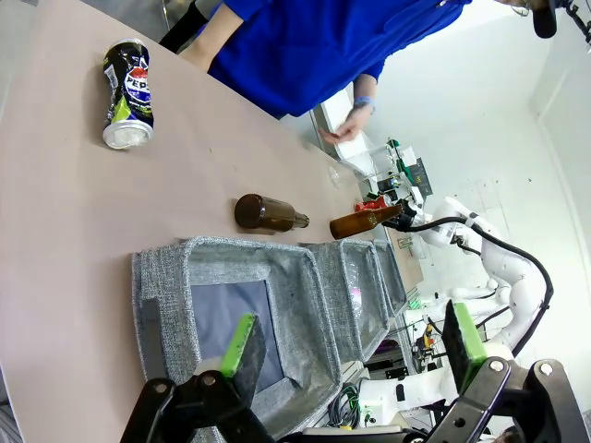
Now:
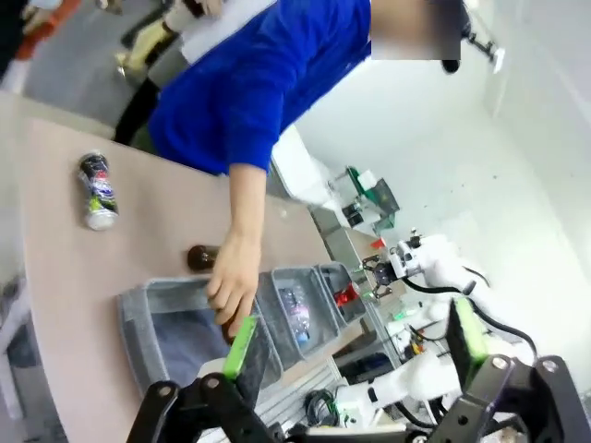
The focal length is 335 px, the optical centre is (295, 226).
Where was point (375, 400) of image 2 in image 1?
[402, 399]
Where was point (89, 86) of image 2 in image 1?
[125, 12]
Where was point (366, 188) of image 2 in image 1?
[406, 165]
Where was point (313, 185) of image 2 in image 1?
[361, 153]
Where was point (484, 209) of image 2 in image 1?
[514, 210]
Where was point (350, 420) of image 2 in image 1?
[370, 419]
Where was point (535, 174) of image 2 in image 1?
[569, 186]
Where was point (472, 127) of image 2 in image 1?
[515, 125]
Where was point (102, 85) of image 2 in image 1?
[140, 13]
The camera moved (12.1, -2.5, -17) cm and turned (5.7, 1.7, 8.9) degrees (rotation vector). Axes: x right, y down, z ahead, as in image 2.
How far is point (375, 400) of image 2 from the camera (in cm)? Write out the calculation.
Same point in image 1: (402, 399)
Lens distortion: too large to triangulate
Depth by eye ≈ 104.9 cm
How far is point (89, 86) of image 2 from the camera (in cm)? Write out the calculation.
Same point in image 1: (125, 12)
Lens distortion: too large to triangulate
Depth by eye ≈ 177.5 cm
